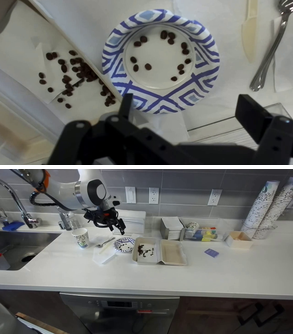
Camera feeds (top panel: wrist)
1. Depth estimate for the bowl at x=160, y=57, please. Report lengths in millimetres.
Approx. 275 mm
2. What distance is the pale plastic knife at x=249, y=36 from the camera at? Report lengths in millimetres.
Approx. 249 mm
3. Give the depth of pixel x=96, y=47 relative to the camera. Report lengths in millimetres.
Approx. 274 mm
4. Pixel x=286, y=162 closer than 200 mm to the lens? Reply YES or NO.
YES
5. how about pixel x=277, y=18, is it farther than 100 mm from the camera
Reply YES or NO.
YES
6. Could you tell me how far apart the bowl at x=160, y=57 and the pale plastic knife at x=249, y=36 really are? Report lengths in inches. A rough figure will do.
Approx. 5 in
